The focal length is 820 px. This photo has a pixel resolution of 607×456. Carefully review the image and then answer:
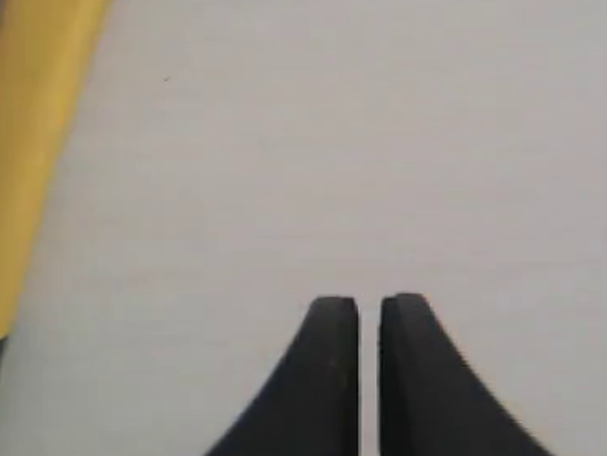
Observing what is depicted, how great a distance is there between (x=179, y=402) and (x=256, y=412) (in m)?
0.161

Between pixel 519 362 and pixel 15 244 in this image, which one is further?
pixel 519 362

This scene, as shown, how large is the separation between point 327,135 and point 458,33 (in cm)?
4.6

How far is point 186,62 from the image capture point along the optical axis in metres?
0.225

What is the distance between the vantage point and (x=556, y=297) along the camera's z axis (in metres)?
0.230

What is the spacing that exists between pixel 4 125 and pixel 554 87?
141 mm

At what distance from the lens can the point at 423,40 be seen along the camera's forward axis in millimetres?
218

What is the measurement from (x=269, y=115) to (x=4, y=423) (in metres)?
0.116

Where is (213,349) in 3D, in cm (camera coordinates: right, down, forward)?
(-2.5, 3.4, 23.9)

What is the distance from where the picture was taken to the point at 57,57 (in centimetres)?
19.7

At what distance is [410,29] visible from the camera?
0.714 feet

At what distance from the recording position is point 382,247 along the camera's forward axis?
0.756 feet

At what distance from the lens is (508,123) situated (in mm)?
220

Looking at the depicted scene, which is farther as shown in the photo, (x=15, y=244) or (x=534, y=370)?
(x=534, y=370)

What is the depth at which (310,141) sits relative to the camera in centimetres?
22.6

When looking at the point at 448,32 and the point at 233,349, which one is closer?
the point at 448,32

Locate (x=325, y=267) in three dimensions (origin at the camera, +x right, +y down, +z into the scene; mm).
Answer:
(6, 11, 233)

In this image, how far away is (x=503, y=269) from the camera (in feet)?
0.752

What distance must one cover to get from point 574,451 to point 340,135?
113 millimetres

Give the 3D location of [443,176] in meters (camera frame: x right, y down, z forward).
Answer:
(0.039, -0.014, 0.225)

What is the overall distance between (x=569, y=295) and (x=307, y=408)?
15.9 centimetres
